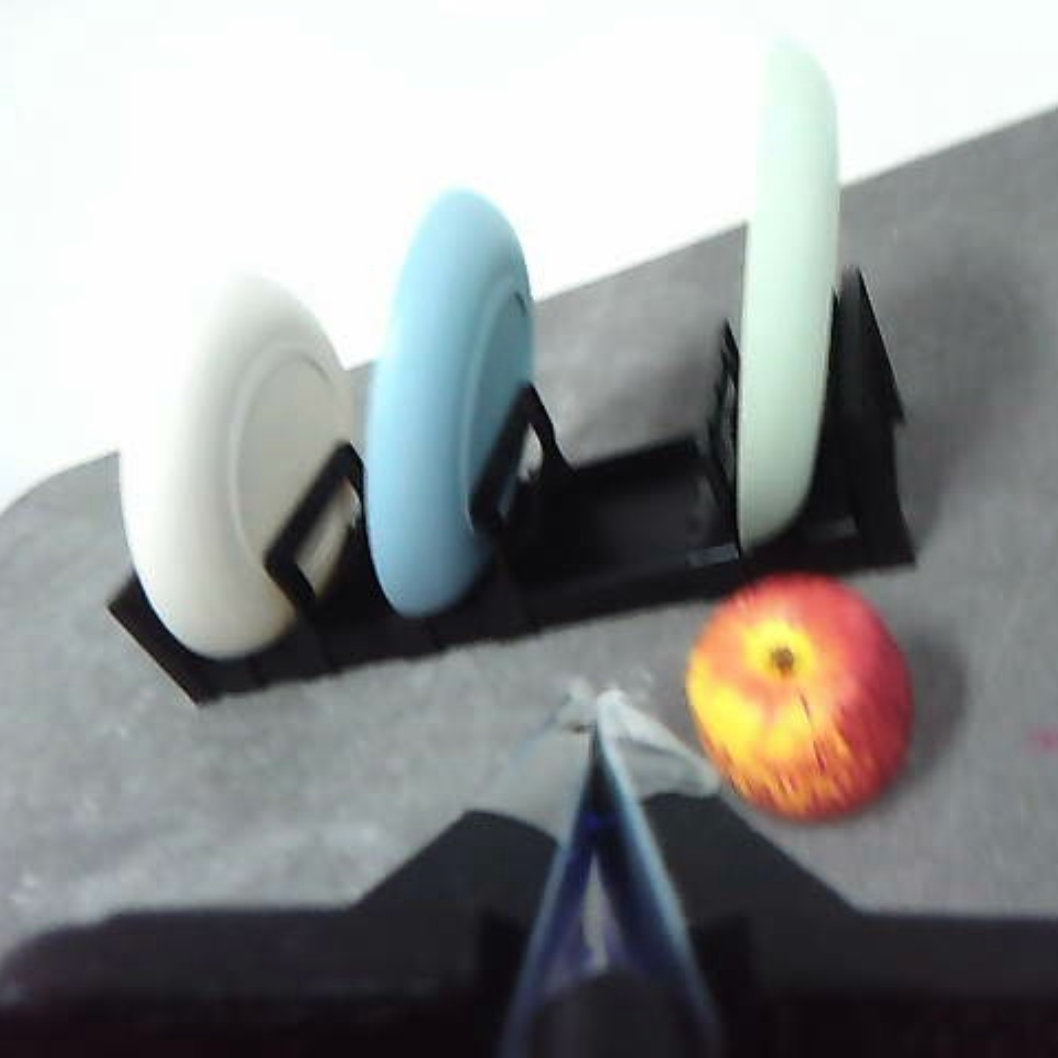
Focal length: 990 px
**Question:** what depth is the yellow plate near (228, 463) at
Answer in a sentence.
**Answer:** Along the camera's viewing axis, the yellow plate near (228, 463) is 0.467 m out.

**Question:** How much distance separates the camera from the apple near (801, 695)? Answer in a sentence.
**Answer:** From where the picture was taken, the apple near (801, 695) is about 0.302 m away.

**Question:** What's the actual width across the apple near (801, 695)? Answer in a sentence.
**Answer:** The width of the apple near (801, 695) is 0.069 m.

